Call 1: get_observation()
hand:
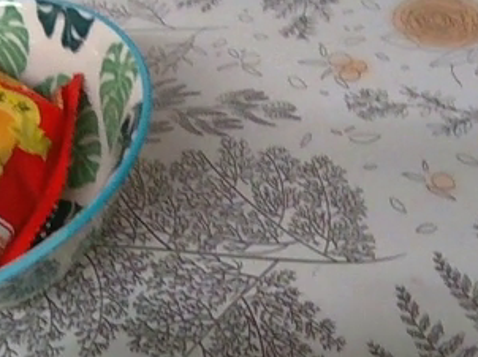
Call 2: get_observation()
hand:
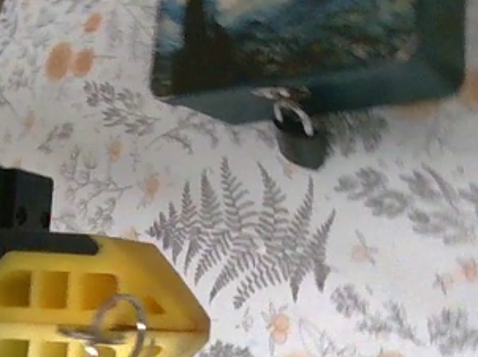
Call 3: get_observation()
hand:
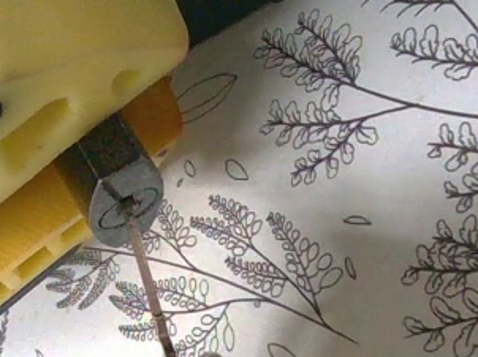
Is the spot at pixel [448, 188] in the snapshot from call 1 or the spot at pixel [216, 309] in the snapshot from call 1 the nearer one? the spot at pixel [216, 309] in the snapshot from call 1
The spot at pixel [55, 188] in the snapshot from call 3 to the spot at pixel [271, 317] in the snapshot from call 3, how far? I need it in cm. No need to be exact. Roughly 5 cm in a straight line.
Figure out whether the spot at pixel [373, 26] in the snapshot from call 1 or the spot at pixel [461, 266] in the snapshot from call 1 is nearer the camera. The spot at pixel [461, 266] in the snapshot from call 1 sits closer.
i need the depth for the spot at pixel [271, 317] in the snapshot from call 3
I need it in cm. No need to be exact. Roughly 11 cm.
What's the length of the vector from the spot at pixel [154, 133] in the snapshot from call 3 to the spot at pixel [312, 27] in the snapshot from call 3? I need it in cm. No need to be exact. About 4 cm.
